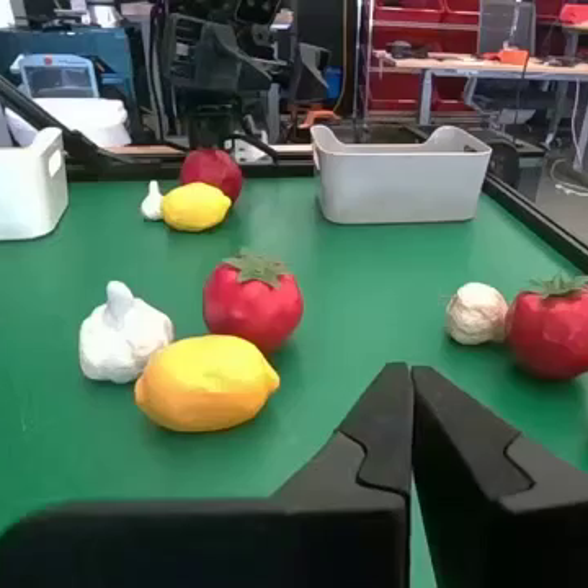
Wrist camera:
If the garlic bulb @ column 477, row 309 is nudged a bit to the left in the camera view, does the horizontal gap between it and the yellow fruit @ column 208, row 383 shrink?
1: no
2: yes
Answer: 2: yes
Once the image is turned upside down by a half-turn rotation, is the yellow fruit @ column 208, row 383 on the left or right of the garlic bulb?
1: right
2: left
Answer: 1: right
